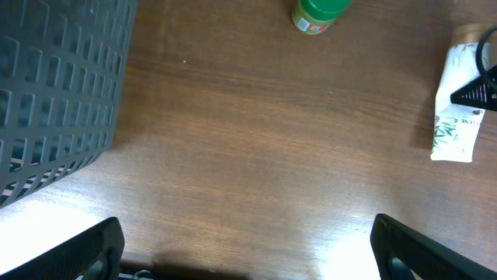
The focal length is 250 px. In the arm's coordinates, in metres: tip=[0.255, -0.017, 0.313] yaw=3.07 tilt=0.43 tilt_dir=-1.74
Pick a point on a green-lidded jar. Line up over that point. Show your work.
Green-lidded jar: at (316, 12)
Spot straight below the gripper: (240, 155)
Gap right in the image ≈ 0.102 m
Gap up in the image ≈ 0.204 m
Image right, in the arm's axes = (cos(yaw), sin(yaw)) = (cos(3.07), sin(3.07)) = (-0.997, 0.072)
Image up, in the arm's axes = (-sin(yaw), cos(yaw)) = (-0.072, -0.997)
Move = gap right × image right + gap up × image up = 0.102 × (-0.997, 0.072) + 0.204 × (-0.072, -0.997) = (-0.116, -0.196) m
New position = tip + move = (0.255, -0.017) + (-0.116, -0.196) = (0.139, -0.213) m
Length of the move = √((-0.116)² + (-0.196)²) = 0.228 m
Lined up before the move (within 0.02 m)? 0.228 ≥ 0.02, so no
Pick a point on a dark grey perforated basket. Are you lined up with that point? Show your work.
Dark grey perforated basket: at (66, 36)
Spot straight below the gripper: (240, 155)
Gap right in the image ≈ -0.162 m
Gap up in the image ≈ 0.125 m
Image right, in the arm's axes = (cos(yaw), sin(yaw)) = (cos(3.07), sin(3.07)) = (-0.997, 0.072)
Image up, in the arm's axes = (-sin(yaw), cos(yaw)) = (-0.072, -0.997)
Move = gap right × image right + gap up × image up = -0.162 × (-0.997, 0.072) + 0.125 × (-0.072, -0.997) = (0.153, -0.136) m
New position = tip + move = (0.255, -0.017) + (0.153, -0.136) = (0.408, -0.153) m
Length of the move = √(0.153² + (-0.136)²) = 0.205 m
Lined up (within 0.02 m)? 0.205 ≥ 0.02, so no
